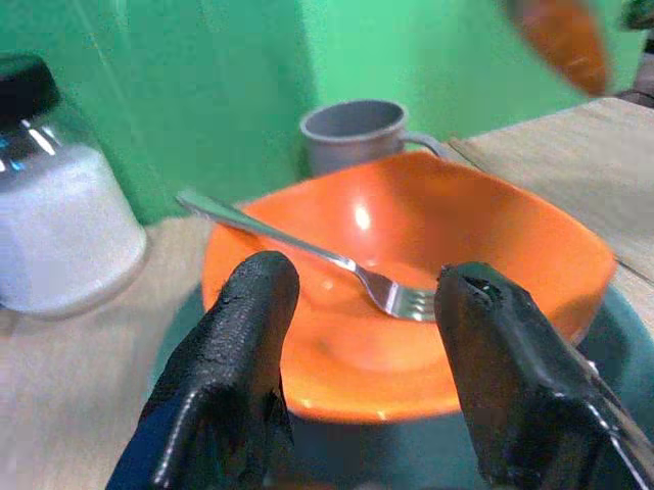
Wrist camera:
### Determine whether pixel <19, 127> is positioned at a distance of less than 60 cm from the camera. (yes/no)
yes

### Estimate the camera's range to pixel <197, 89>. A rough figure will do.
~35 cm

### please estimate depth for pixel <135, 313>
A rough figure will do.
~30 cm

